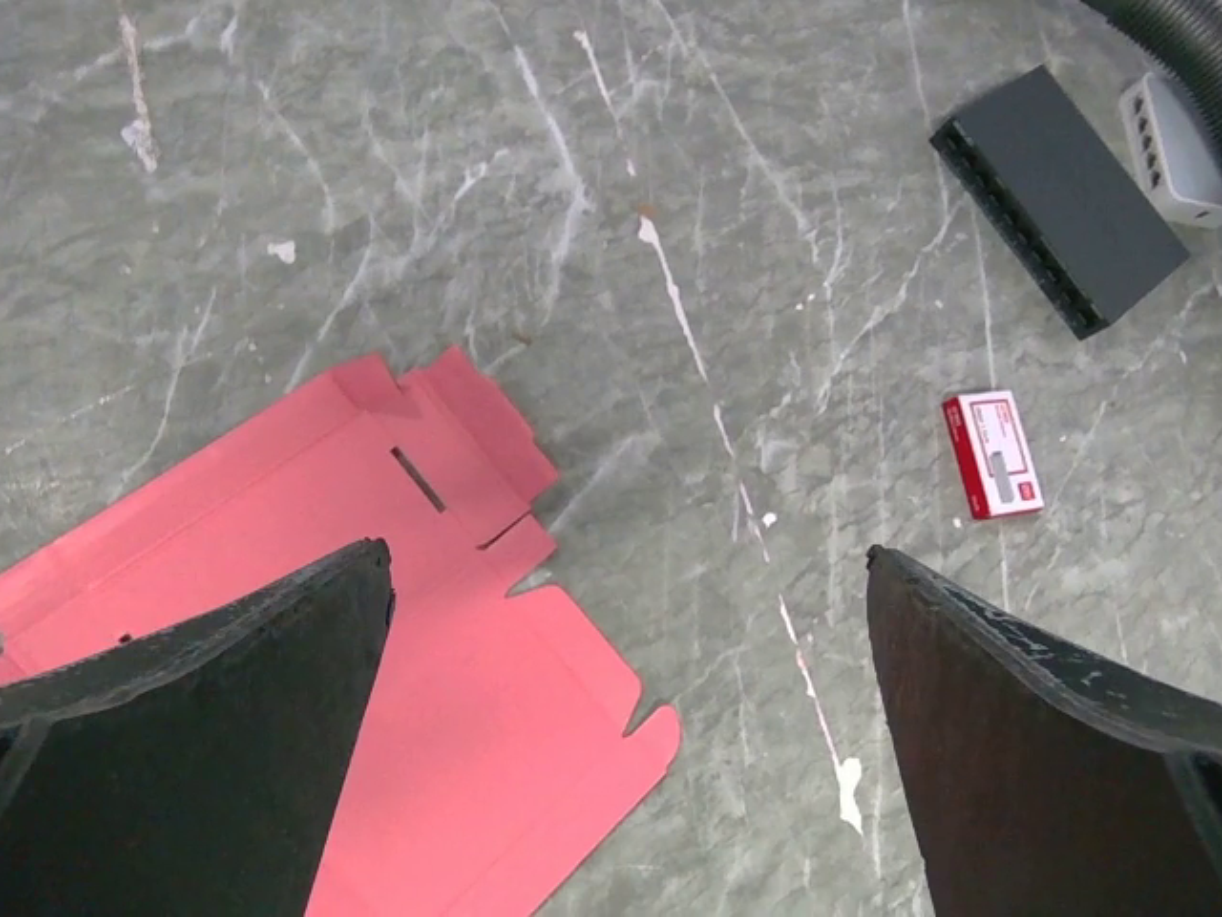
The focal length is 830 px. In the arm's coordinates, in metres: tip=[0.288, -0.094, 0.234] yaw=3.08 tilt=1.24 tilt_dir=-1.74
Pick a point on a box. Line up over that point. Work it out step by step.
Box: at (984, 415)
Where the gripper would land: (482, 667)
Error right in the image ≈ 0.258 m
Error up in the image ≈ 0.143 m
Image right, in the arm's axes = (cos(yaw), sin(yaw)) = (cos(3.08), sin(3.08)) = (-0.998, 0.062)
Image up, in the arm's axes = (-sin(yaw), cos(yaw)) = (-0.062, -0.998)
Move = error right × image right + error up × image up = 0.258 × (-0.998, 0.062) + 0.143 × (-0.062, -0.998) = (-0.266, -0.127) m
Target = tip + move = (0.288, -0.094) + (-0.266, -0.127) = (0.022, -0.221) m
Length of the move = √((-0.266)² + (-0.127)²) = 0.295 m
Lined up already (within 0.02 m)? 0.295 ≥ 0.02, so no
